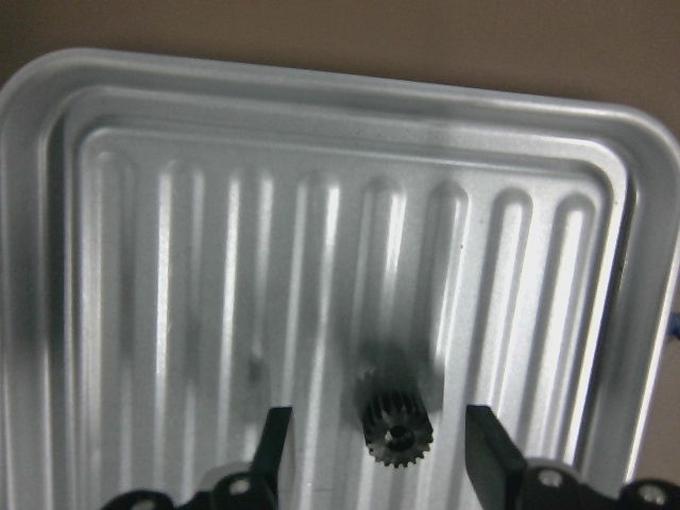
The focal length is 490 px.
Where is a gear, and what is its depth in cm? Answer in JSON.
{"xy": [397, 427], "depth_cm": 15.5}
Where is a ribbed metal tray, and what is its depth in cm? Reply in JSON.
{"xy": [232, 236], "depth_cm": 15.1}
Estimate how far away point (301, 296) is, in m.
0.156
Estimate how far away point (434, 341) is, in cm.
16.1
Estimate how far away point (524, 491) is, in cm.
10.6
